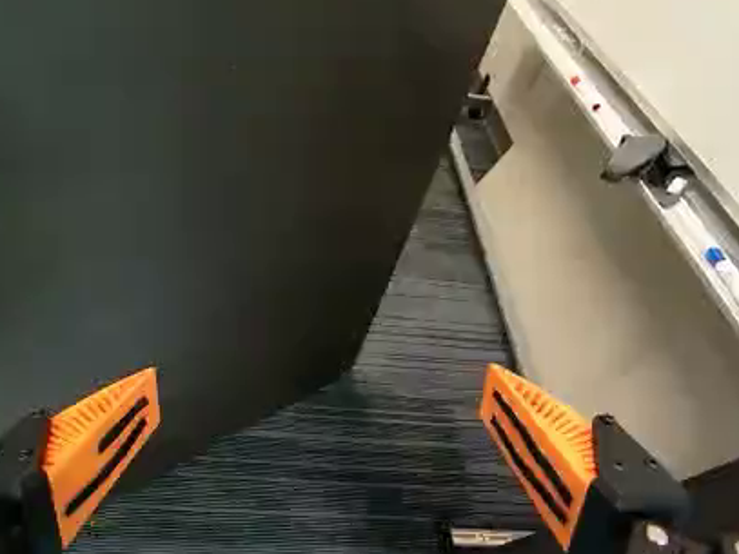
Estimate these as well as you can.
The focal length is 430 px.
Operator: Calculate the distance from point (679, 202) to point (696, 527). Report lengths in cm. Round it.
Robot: I'd say 57 cm.
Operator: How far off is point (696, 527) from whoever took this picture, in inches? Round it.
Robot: 16 in from the camera.
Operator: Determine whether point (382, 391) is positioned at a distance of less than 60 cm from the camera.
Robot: Nope
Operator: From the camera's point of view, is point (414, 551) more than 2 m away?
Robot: Nope
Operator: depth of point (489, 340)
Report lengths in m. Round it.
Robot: I'd say 1.39 m.
